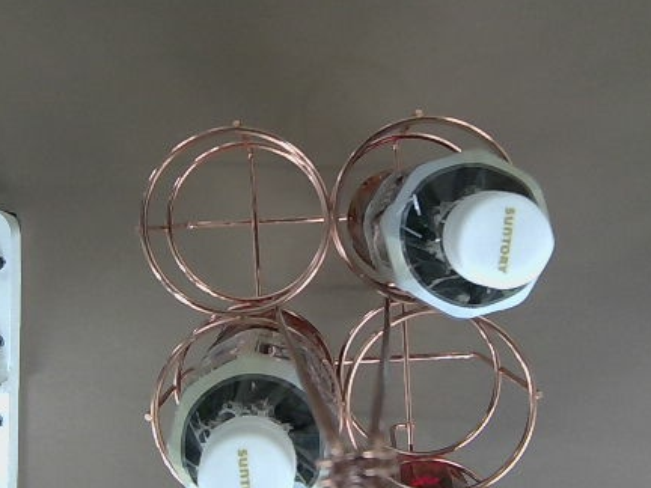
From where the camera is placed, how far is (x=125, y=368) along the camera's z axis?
54.1 cm

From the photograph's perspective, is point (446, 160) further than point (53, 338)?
No

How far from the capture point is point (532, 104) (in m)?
0.490

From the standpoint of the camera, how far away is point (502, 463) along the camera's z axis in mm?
524

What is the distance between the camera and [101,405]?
546mm

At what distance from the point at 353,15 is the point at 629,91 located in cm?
19.7

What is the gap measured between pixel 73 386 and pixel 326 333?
8.03 inches

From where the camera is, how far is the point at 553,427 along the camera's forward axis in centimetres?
51.7

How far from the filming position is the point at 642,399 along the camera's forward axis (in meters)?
0.508

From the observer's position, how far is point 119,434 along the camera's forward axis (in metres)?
0.548

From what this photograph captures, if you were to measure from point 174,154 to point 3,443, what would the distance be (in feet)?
0.864

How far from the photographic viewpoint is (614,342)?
1.658ft

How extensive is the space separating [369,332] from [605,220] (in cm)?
18.4

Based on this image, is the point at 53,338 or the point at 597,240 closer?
the point at 597,240

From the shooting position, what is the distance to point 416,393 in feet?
1.717

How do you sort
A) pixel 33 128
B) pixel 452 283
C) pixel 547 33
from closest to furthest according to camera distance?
pixel 452 283 → pixel 547 33 → pixel 33 128

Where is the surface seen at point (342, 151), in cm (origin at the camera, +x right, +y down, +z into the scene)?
(1.2, -6.7, 50.5)

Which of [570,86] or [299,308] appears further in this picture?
[299,308]

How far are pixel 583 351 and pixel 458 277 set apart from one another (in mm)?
301

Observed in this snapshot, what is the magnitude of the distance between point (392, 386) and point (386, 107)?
20.5 cm

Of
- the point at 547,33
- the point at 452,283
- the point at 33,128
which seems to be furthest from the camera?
the point at 33,128

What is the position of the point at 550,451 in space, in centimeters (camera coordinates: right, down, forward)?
(16.4, 15.1, 51.9)

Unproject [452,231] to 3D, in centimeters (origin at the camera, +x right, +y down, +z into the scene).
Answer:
(4.1, -0.4, 23.0)
